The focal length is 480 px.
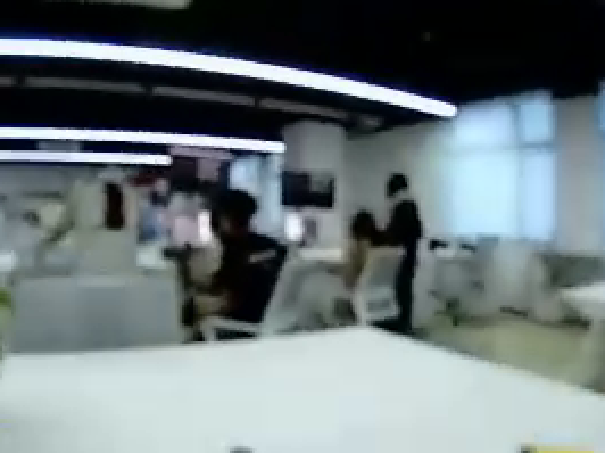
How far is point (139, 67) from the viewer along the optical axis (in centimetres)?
478.9

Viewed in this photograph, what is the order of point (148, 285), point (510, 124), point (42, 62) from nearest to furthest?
point (148, 285)
point (42, 62)
point (510, 124)

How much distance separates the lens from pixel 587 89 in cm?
408.5

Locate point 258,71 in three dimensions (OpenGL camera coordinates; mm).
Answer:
(-414, 1513, -4488)

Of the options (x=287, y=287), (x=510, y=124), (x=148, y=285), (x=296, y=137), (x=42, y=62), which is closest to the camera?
(x=148, y=285)

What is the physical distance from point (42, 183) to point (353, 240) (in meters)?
3.96

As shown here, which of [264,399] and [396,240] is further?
[396,240]

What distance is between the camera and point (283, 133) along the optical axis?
6.11 metres

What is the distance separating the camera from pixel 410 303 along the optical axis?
12.578ft

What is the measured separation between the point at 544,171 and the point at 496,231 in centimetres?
84.3

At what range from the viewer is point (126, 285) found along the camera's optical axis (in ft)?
3.91

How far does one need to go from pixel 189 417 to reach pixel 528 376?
2.371 ft

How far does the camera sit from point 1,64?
393.5 centimetres

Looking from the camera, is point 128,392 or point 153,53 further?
point 153,53

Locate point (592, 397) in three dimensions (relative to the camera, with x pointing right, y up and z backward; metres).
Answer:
(0.591, -0.335, -0.784)

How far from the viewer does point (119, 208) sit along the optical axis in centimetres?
266.2

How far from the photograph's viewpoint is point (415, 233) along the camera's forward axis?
3.76 m

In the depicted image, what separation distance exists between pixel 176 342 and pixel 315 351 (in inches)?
14.70

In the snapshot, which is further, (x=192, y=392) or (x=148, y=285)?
(x=148, y=285)

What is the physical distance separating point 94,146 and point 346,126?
3331 mm

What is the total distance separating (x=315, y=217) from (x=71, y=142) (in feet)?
10.73

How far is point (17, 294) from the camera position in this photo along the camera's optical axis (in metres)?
1.06

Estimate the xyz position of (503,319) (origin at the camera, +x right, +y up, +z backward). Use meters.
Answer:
(2.036, -0.923, -4.430)
